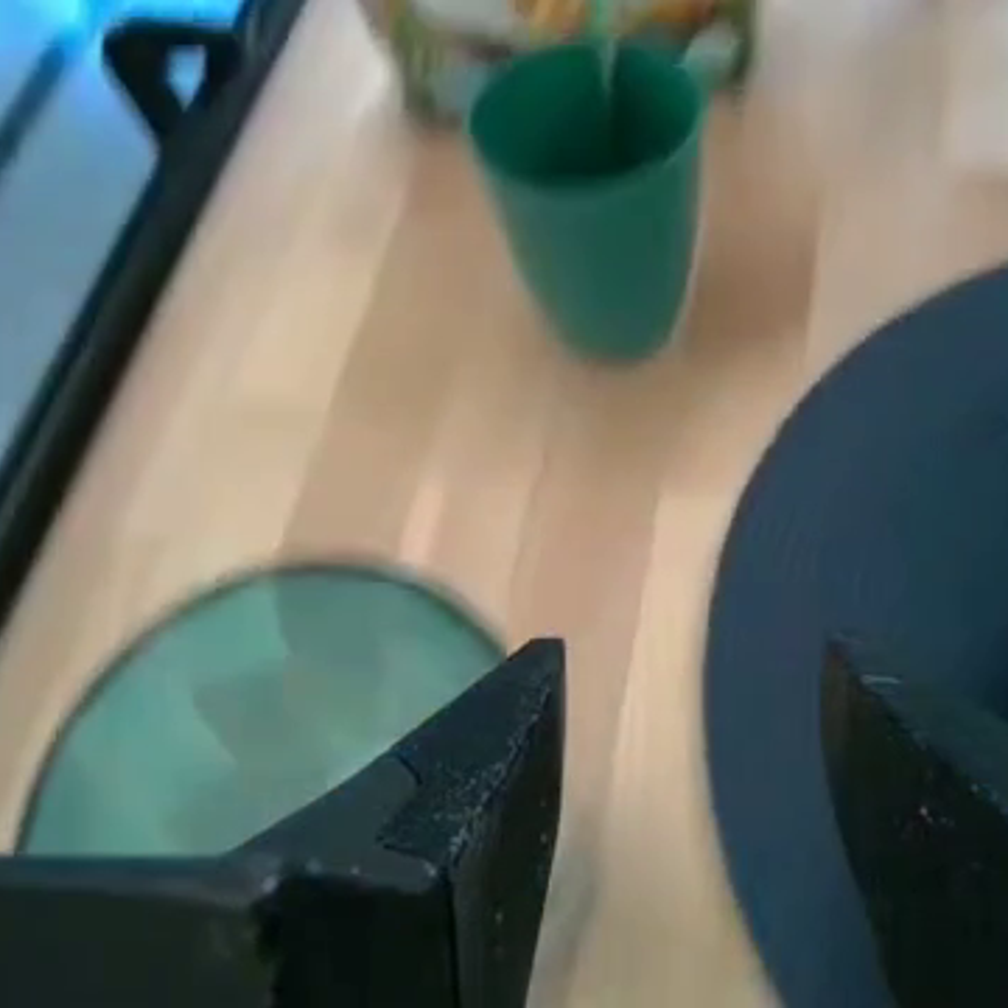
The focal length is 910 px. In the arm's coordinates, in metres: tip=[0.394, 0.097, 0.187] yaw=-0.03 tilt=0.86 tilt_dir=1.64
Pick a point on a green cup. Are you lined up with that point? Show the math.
Green cup: at (586, 149)
Where the gripper would land if lowered vertically: (715, 880)
Gap right in the picture ≈ -0.032 m
Gap up in the picture ≈ 0.247 m
Picture right, in the arm's axes = (cos(yaw), sin(yaw)) = (cos(-0.03), sin(-0.03)) = (1.000, -0.030)
Picture up, in the arm's axes = (-sin(yaw), cos(yaw)) = (0.030, 1.000)
Move = gap right × picture right + gap up × picture up = -0.032 × (1.000, -0.030) + 0.247 × (0.030, 1.000) = (-0.025, 0.248) m
Target = tip + move = (0.394, 0.097) + (-0.025, 0.248) = (0.369, 0.345) m
Length of the move = √((-0.025)² + 0.248²) = 0.249 m
Lined up (within 0.02 m)? 0.249 ≥ 0.02, so no
